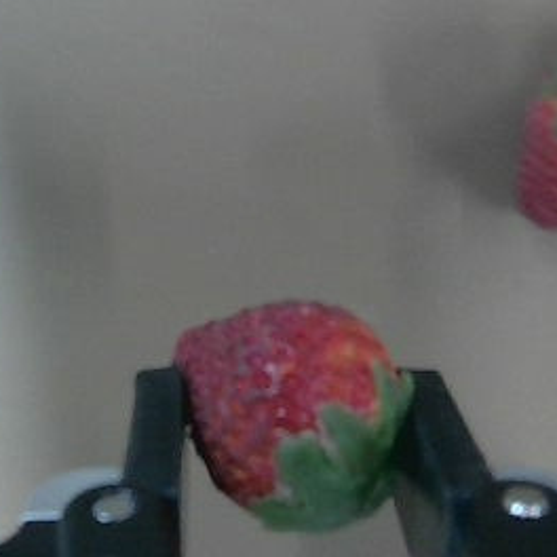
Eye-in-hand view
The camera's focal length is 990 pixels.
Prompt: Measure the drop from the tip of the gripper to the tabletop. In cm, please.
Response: ~6.5cm.

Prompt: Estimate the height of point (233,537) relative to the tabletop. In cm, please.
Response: ~0.0cm.

